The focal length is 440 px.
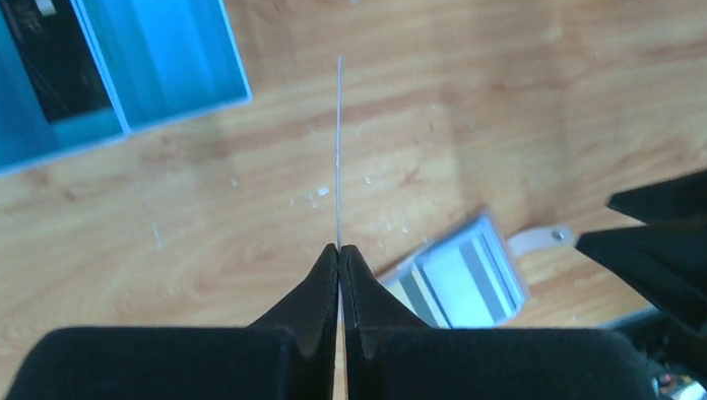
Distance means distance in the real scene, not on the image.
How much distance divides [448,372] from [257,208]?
32.6cm

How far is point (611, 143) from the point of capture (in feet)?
1.368

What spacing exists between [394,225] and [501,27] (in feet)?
0.624

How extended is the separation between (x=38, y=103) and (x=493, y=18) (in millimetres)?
351

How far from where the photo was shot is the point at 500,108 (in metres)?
0.382

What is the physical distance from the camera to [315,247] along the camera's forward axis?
0.365 metres

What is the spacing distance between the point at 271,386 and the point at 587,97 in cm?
44.3

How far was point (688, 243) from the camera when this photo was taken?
0.789 feet

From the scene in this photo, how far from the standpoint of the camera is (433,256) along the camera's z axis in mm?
378

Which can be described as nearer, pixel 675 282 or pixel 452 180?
pixel 675 282

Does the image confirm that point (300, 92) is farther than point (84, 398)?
Yes

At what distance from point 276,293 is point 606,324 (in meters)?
0.344

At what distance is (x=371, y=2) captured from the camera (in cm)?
33.8

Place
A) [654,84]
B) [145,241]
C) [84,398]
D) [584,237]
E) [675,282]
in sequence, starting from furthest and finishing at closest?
[654,84]
[145,241]
[584,237]
[675,282]
[84,398]

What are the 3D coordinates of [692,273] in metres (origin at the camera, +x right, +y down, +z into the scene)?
(0.188, 0.041, 0.245)

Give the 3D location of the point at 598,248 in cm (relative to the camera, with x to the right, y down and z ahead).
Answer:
(15.5, 3.1, 28.0)

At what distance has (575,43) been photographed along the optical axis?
0.388m

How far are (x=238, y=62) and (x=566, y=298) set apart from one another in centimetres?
37.9

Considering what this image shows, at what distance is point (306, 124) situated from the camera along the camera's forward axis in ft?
1.128

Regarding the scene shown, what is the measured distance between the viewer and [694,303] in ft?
0.818

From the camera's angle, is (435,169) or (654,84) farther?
(654,84)

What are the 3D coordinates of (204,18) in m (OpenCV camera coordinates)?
(-0.105, -0.128, 0.304)

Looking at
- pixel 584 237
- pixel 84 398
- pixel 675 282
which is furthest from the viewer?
pixel 584 237
